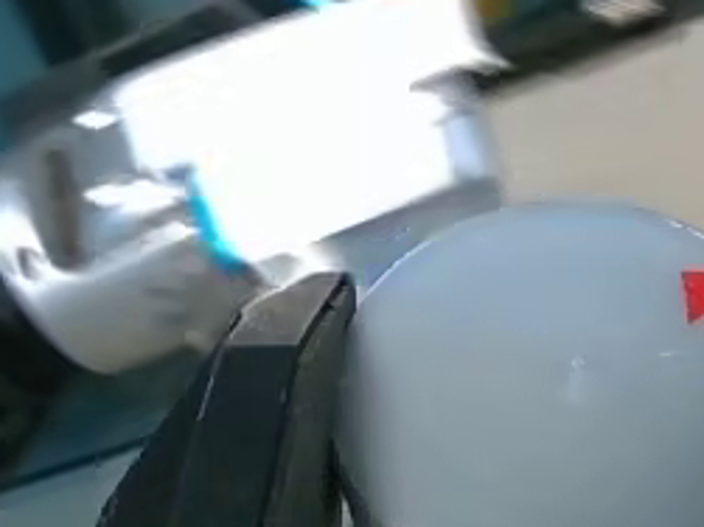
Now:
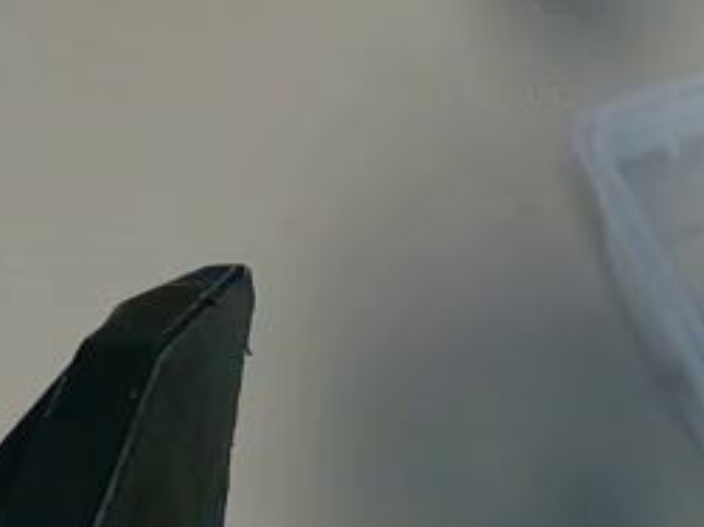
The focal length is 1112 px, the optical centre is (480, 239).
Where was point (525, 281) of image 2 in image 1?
out of view
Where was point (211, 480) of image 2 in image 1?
on the gripper
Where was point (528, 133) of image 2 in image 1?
out of view
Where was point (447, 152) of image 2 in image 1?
out of view
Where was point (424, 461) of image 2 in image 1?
out of view
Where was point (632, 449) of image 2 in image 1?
out of view
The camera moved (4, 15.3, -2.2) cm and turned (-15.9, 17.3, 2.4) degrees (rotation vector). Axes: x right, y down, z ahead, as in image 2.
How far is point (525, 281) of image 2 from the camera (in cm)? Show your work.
Same point in image 1: out of view, so can't triangulate
Estimated depth ≈ 26.6 cm
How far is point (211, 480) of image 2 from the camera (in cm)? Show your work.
Same point in image 1: it moves with the camera, so can't triangulate
Estimated depth ≈ 10.6 cm
